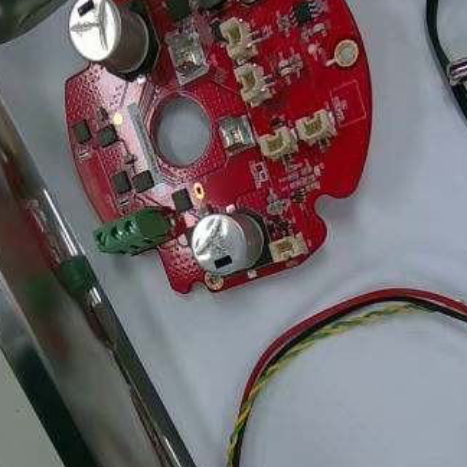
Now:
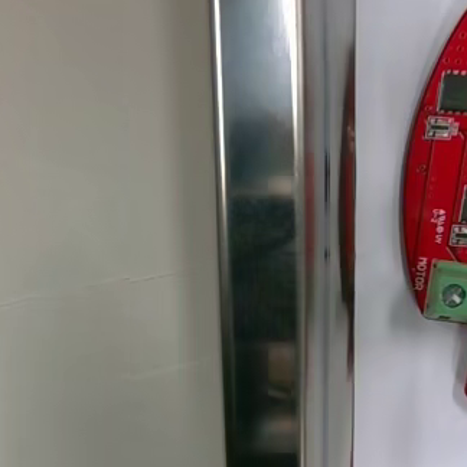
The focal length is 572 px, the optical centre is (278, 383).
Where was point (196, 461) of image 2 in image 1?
[128, 340]
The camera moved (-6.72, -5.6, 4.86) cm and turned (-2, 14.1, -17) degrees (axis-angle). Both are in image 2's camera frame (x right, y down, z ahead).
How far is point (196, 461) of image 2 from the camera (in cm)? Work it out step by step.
In image 1: (128, 340)
Lens distortion: small
Without the rotation = (128, 340) rotated by (2, -14.1, 17) degrees = (-10, 246)
Shift in y = 246 - 461 = -215 px
Pixels from centre = 246 - 383 = -137 px
Depth = (focal length * move down - pixels from centre * move ahead) / shift = (572 * (-5.6) - (-137) * 4.86) / (-215) = (-3203.2 - (-665.82)) / (-215) = -2537.38 / (-215) = 11.8 cm
